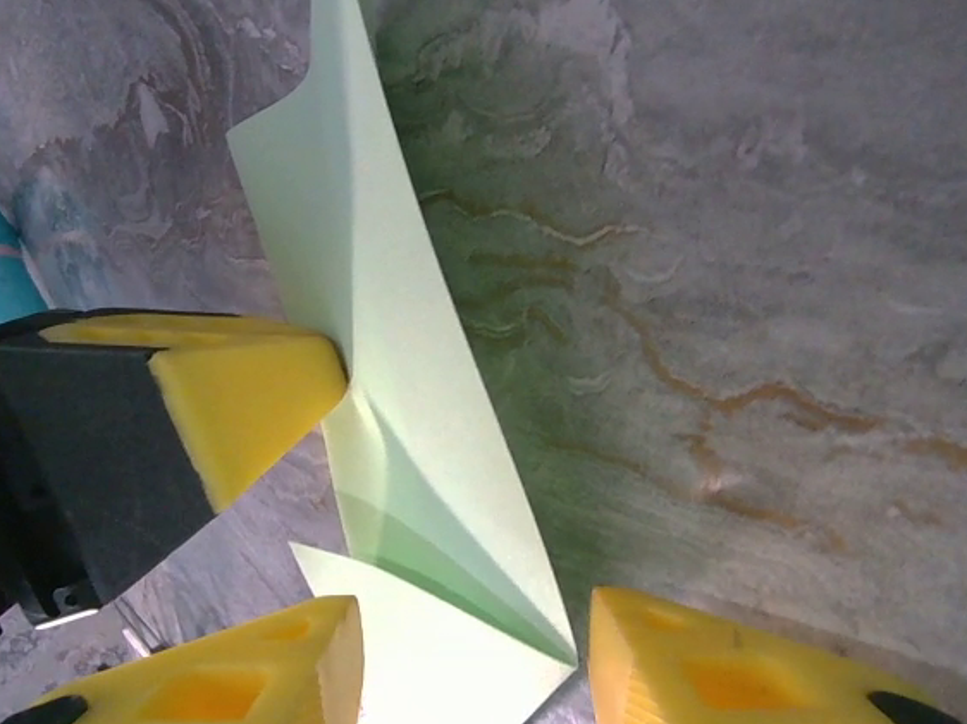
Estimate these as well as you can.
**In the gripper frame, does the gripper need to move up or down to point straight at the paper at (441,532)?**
down

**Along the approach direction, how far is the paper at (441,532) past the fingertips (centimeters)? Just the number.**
4.7

